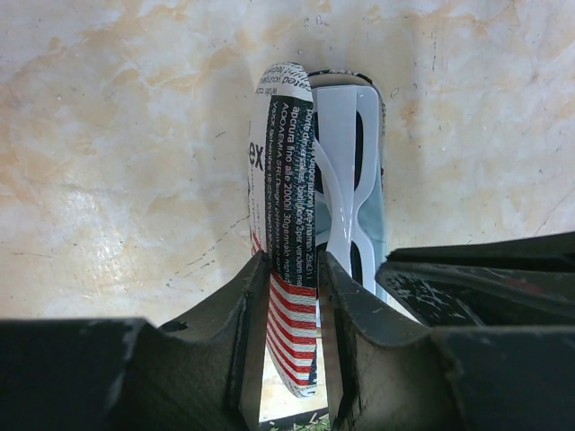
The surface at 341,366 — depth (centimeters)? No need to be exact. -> 8
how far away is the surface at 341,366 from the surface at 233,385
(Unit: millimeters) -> 24
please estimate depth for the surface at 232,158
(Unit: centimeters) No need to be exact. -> 20
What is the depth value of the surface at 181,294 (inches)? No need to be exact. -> 9
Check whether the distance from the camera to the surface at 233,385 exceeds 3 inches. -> No
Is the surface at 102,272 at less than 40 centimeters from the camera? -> Yes
